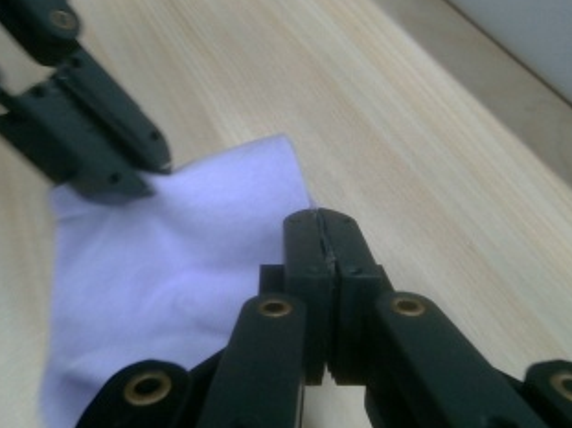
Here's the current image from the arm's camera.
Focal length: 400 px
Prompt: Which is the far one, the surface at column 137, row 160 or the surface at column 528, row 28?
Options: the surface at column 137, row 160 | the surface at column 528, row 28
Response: the surface at column 528, row 28

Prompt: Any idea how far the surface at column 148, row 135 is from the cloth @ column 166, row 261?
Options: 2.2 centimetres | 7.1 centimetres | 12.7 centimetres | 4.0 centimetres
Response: 4.0 centimetres

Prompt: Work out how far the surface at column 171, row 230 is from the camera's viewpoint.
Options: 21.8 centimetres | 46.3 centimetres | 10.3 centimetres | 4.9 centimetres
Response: 10.3 centimetres

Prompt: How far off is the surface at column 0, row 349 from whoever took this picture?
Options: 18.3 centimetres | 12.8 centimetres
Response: 12.8 centimetres

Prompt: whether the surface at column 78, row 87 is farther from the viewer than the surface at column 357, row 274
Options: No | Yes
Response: Yes

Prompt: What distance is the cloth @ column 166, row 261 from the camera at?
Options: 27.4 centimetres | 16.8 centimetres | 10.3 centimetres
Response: 10.3 centimetres

